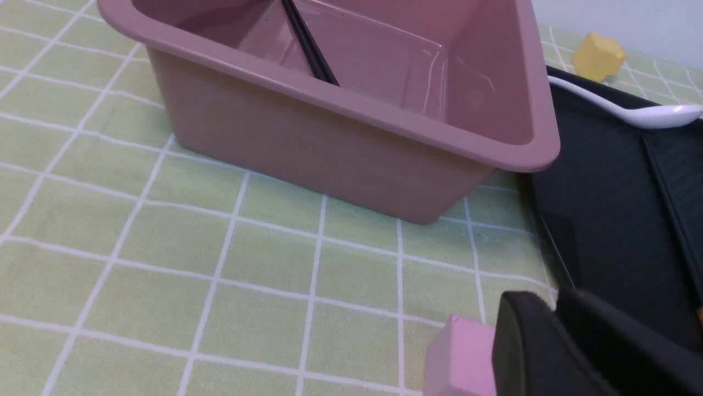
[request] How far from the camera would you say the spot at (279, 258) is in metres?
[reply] 0.262 metres.
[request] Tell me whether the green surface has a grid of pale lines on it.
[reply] Yes, it does.
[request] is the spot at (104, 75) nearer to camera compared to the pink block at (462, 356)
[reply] No.
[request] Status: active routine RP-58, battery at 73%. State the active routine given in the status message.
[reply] The active routine is RP-58.
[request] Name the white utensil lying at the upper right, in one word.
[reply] Spoon
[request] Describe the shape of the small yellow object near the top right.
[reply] It is a small, roughly cube-shaped block.
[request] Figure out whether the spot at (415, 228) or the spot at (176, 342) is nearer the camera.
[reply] The spot at (176, 342).
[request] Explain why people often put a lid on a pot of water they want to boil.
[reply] A lid traps heat and steam, so the water boils sooner.
